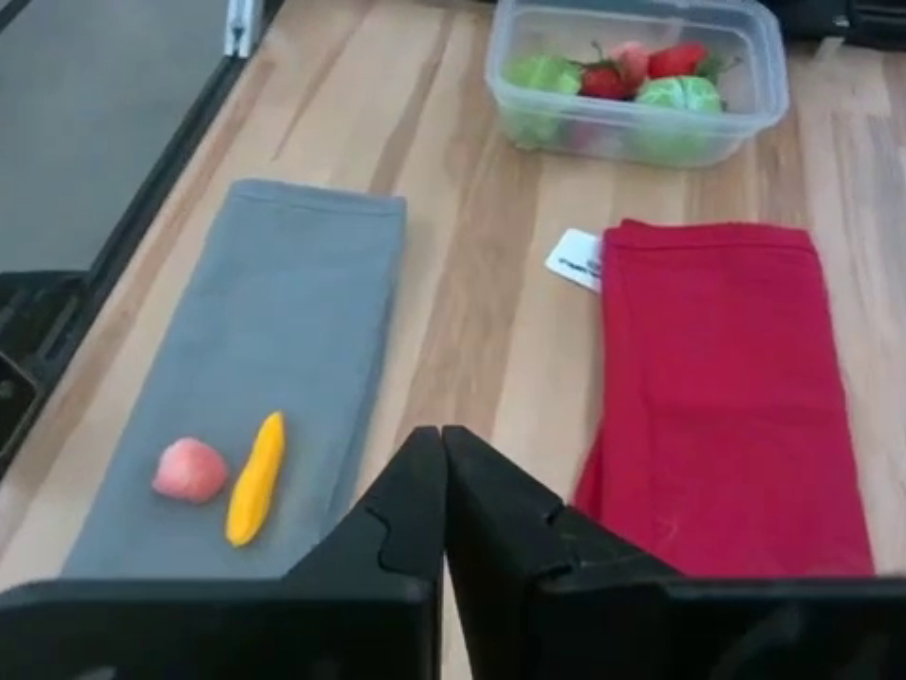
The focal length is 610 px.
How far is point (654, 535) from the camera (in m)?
0.268
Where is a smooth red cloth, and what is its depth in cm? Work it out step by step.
Pixel: (721, 471)
Opposite edges: (604, 397), (844, 402)
Span in the image = √((844 - 604)² + (402 - 397)²) = 240 px
True span ≈ 11.8 cm
Distance = focal length · true span / span in the image = 610 · 11.8 / 240 = 30.0 cm
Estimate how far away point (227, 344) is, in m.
0.330
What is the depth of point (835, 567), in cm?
26.1
